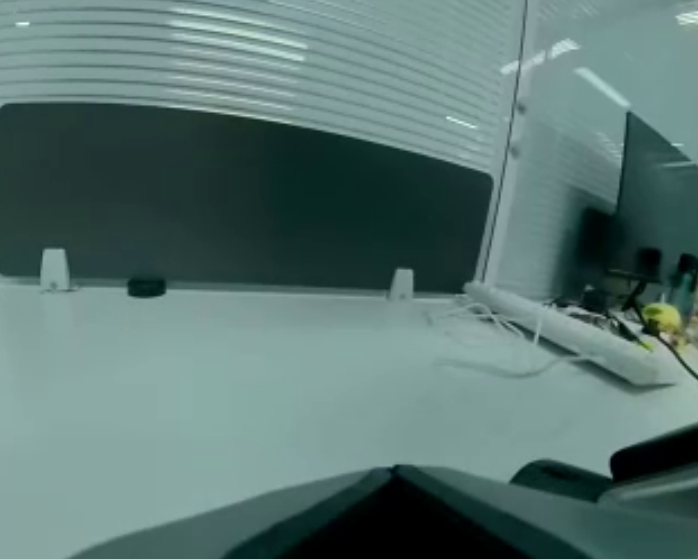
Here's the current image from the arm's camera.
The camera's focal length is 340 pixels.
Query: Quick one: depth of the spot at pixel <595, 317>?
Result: Approximately 494 mm.
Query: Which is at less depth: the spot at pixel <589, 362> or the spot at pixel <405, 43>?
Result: The spot at pixel <589, 362> is nearer.
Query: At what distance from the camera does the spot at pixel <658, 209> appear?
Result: 612 mm or so.
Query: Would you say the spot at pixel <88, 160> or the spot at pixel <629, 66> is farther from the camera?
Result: The farther one is the spot at pixel <629, 66>.
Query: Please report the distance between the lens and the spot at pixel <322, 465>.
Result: It's 186 mm away.
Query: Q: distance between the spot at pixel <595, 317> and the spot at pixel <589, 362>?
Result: I'd say 162 mm.
